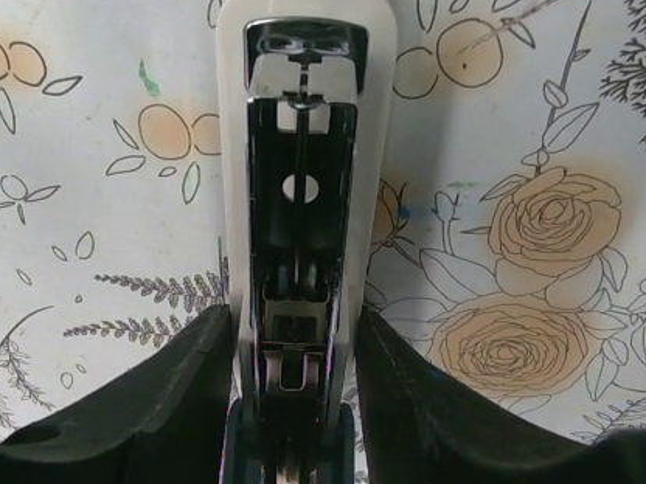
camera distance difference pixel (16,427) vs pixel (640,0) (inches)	4.2
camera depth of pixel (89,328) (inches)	6.5
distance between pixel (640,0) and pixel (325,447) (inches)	4.2
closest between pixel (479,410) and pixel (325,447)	pixel (479,410)
